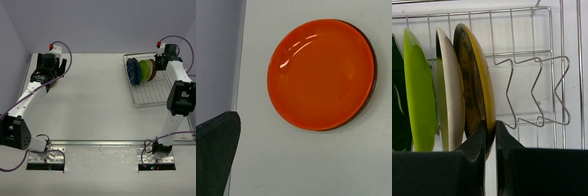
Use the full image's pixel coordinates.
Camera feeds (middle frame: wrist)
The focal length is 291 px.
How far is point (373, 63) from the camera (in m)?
0.364
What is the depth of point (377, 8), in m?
0.405
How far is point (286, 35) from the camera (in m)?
0.429
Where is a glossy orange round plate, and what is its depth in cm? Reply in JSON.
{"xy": [320, 73], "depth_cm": 40.8}
